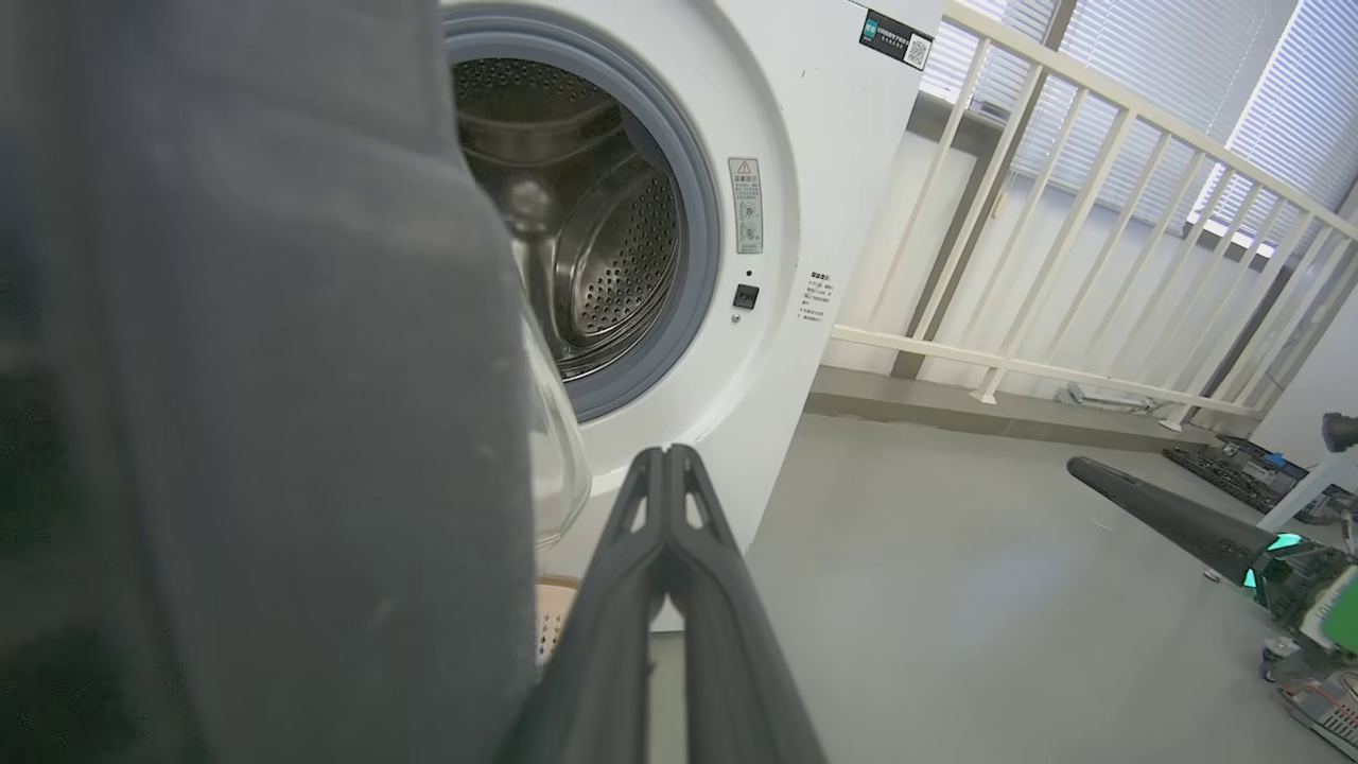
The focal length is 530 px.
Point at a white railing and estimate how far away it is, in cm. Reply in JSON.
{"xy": [1171, 375], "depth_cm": 164.9}
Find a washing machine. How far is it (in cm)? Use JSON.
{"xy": [681, 125], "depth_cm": 40.4}
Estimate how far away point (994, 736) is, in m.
0.642
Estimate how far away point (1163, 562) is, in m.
1.093
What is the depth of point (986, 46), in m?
0.980
